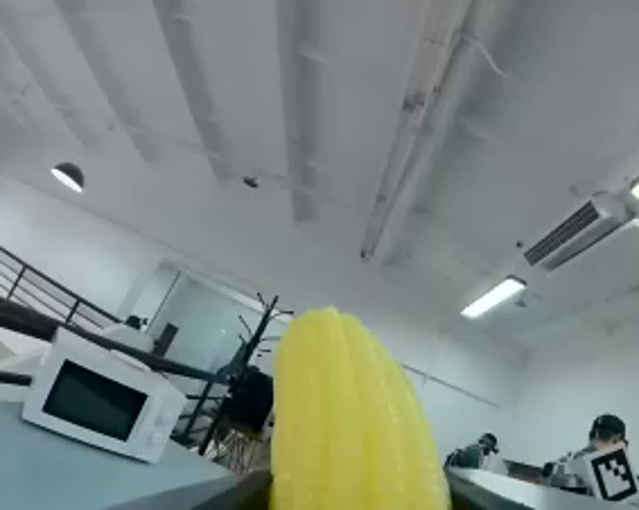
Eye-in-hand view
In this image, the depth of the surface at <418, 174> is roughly 3.00 meters.
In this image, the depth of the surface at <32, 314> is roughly 0.92 meters.
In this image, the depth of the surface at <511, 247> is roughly 3.30 meters.
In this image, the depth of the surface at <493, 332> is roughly 4.59 meters.
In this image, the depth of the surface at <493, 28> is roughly 1.80 meters.
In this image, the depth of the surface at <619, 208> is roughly 1.68 meters.
